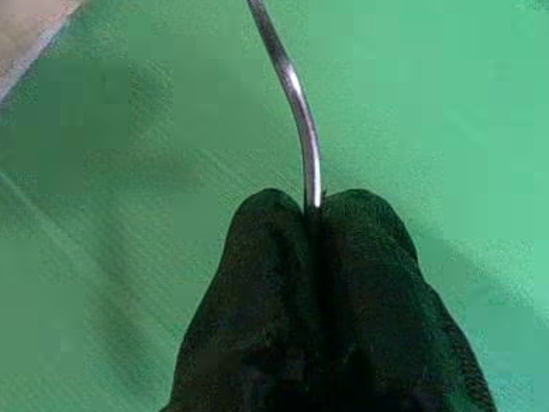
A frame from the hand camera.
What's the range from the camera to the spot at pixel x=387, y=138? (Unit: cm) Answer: 20.3
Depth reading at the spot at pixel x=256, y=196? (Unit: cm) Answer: 9.1
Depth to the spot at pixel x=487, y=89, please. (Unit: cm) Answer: 20.0
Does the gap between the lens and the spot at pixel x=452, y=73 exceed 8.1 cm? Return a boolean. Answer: True
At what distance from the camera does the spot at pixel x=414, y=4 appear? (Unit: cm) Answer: 20.4
